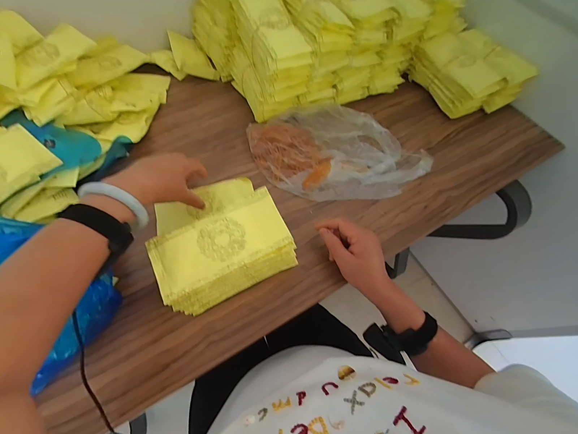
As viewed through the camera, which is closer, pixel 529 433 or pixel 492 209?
pixel 529 433

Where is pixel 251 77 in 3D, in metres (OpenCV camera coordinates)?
(-0.074, -0.272, 0.514)

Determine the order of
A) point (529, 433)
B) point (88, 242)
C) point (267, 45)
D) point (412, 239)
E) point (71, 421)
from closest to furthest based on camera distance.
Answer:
1. point (529, 433)
2. point (88, 242)
3. point (71, 421)
4. point (267, 45)
5. point (412, 239)

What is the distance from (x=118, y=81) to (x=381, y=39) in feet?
1.85

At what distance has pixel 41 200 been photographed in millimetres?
438

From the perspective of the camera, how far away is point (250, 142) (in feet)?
1.72

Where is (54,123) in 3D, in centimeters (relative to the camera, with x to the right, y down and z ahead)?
(-41.4, -16.5, 46.3)

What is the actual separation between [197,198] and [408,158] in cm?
41.0

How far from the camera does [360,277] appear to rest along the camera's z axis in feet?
1.24

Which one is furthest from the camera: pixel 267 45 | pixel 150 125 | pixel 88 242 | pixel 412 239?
pixel 150 125

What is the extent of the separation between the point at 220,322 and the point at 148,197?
0.20 m

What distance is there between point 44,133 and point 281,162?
0.40 meters

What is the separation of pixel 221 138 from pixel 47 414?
495mm

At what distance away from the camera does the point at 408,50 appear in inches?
22.97

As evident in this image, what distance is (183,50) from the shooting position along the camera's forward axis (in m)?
0.64

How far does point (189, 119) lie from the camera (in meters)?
0.56

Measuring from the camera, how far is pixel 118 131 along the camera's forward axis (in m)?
0.52

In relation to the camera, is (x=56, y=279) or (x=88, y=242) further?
(x=88, y=242)

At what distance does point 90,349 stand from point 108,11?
4.432 feet

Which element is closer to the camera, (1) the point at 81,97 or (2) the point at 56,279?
(2) the point at 56,279

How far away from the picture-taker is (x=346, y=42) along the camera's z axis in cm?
46.0

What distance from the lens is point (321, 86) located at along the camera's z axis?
0.53m

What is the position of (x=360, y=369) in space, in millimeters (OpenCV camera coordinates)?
(81, 173, 298)
